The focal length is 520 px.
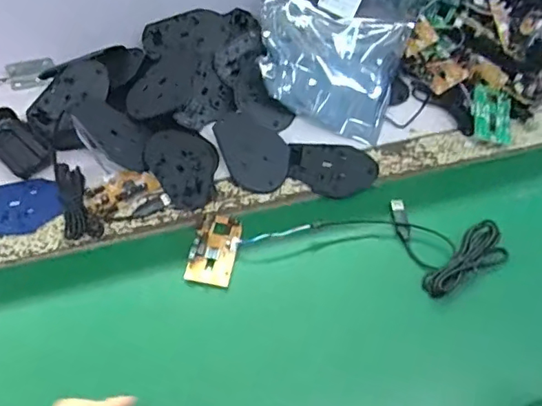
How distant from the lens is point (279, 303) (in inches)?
20.05

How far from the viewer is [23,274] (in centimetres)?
52.8

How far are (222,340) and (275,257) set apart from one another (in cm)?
9.9

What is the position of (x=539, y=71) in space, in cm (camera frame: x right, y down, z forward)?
(35.9, -17.6, 70.8)

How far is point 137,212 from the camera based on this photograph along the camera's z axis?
22.30 inches

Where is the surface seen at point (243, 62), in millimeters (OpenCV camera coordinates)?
(-35, -181, 671)

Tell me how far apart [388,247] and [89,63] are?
42.1cm

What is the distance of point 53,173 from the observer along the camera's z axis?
60.2cm

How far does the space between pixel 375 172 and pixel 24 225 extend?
1.292ft

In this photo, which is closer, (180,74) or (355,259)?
(355,259)

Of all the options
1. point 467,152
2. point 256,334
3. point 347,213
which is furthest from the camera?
point 467,152

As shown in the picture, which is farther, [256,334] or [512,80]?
[512,80]

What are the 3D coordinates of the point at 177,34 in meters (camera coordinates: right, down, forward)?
(-0.124, -0.223, 0.688)

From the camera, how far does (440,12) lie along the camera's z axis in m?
0.718

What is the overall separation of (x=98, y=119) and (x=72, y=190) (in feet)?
0.300

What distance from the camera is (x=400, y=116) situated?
2.199 feet

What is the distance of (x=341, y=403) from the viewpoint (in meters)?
0.457

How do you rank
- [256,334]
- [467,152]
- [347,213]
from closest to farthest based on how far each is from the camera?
1. [256,334]
2. [347,213]
3. [467,152]

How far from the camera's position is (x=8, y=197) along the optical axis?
22.90 inches

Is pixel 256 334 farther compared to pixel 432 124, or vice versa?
pixel 432 124

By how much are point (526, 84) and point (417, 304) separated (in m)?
0.336

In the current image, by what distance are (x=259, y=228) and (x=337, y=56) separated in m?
0.255

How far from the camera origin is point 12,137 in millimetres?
640
